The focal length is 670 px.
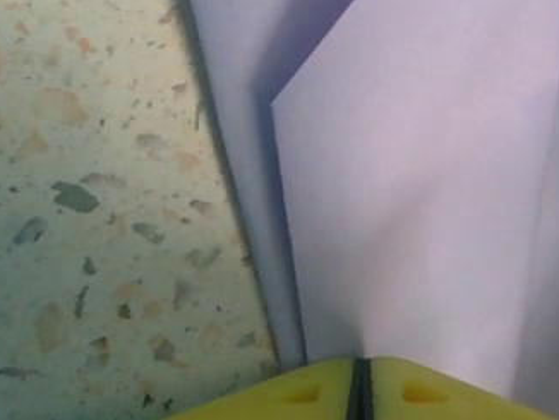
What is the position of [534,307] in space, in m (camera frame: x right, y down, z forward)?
(0.042, 0.016, 0.107)

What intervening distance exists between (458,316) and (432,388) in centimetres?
2.1

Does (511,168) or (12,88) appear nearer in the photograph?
(12,88)

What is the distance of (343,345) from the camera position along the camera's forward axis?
0.093 meters

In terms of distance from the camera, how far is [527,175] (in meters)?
0.102

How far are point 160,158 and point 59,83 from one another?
0.047ft

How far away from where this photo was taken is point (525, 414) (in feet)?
0.237

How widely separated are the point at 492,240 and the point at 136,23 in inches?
2.36

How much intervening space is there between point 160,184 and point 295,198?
0.017 metres

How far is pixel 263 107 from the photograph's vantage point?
0.085m

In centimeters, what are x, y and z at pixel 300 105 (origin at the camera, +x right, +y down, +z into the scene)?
(0.3, -1.3, 8.5)

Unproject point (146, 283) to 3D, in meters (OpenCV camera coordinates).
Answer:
(-0.016, 0.009, 0.084)

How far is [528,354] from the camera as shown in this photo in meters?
0.107

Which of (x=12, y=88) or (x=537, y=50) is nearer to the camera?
(x=12, y=88)

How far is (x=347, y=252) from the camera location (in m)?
0.090

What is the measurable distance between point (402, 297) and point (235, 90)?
3.7cm

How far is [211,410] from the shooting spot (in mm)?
77

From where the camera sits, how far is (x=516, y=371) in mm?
106

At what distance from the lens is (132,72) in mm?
81

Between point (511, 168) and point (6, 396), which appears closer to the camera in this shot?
point (6, 396)
